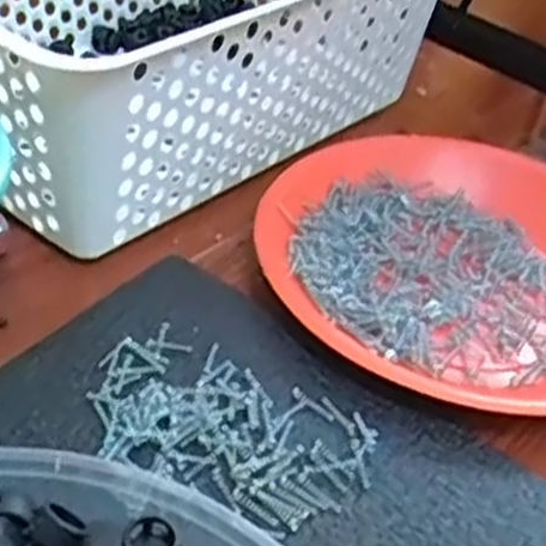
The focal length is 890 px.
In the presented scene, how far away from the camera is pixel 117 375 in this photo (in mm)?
354

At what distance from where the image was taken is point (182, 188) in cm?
43.9

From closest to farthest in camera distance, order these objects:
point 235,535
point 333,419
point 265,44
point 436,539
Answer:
point 235,535 → point 436,539 → point 333,419 → point 265,44

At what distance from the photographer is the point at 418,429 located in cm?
36.1

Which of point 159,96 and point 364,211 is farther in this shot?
point 364,211

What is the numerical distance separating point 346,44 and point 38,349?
0.745 feet

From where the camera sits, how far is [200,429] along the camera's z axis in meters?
0.335

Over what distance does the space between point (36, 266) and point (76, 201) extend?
1.86 inches

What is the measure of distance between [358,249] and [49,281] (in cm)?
15.0

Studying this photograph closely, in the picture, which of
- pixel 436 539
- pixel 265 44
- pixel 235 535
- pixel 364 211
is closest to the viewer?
pixel 235 535

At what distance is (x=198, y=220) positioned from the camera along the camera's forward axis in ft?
1.507

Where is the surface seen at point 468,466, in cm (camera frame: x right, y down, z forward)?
(7.5, 7.5, 35.1)

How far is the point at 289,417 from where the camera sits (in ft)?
1.153

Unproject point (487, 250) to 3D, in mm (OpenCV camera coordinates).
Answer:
(106, -11, 455)

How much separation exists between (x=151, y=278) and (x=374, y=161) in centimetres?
14.4

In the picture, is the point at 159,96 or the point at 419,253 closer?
the point at 159,96

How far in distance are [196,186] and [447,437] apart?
177 mm

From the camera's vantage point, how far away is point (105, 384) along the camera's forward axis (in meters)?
0.349

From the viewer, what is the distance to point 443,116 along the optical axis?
1508 millimetres

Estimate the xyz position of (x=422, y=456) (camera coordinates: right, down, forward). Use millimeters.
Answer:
(58, 72, 352)

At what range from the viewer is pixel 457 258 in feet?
1.474

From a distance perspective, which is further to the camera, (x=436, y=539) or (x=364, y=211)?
(x=364, y=211)

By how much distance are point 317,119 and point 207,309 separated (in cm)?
15.6
